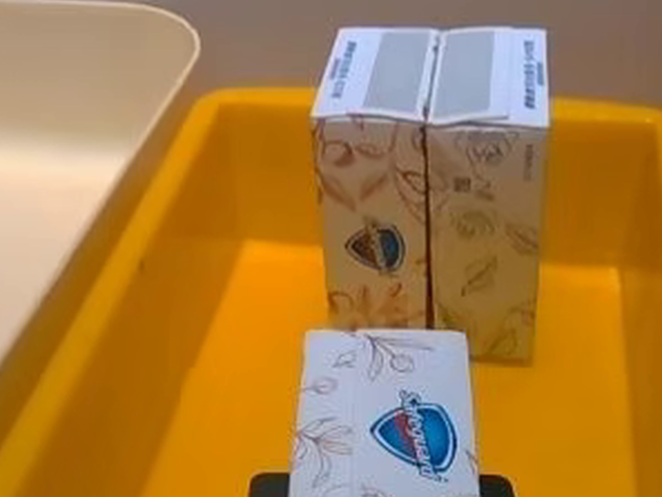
How far from the camera would you say the upright carton near 391,420 is, in inches? Just the number. -> 6.4
What distance separates point 549,386 from point 380,206, in inches? Just the number. -> 3.6
Looking at this photo, what's the depth of point 145,491, in inches? Just the number. -> 11.1
what depth is point 426,159 at
[inches] Just the number. -> 10.6
